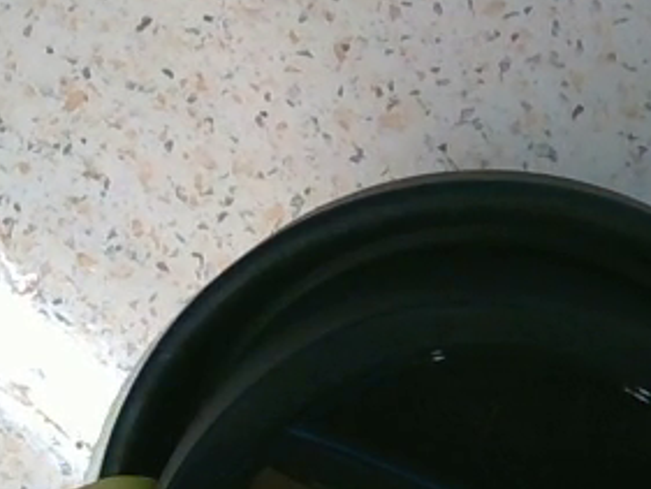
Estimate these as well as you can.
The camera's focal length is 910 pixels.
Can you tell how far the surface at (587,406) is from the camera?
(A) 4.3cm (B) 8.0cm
B
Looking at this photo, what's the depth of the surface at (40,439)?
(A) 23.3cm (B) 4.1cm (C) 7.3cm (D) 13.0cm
A
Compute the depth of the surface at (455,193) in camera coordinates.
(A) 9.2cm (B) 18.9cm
A
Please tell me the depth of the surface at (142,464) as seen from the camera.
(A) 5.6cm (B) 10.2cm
B
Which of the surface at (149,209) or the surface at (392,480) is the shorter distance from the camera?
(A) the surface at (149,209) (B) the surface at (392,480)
B
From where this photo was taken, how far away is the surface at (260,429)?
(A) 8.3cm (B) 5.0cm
A
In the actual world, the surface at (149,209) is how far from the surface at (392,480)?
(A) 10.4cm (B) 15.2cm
B
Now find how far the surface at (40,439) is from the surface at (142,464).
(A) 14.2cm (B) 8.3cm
A
